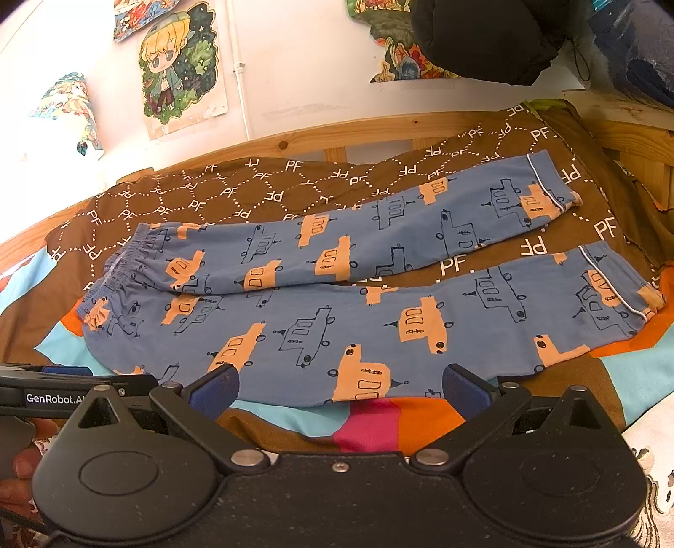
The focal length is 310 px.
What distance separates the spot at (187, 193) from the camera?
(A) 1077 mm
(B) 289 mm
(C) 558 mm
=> (C) 558 mm
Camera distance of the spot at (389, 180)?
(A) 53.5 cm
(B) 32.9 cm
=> (A) 53.5 cm
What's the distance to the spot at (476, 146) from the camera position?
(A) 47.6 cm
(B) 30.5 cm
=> (A) 47.6 cm
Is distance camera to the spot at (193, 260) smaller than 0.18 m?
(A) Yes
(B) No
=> (B) No
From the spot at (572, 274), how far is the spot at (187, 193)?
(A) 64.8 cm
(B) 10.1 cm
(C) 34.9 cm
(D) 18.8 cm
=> (A) 64.8 cm
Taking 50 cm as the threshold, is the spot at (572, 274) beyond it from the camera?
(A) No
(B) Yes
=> (A) No
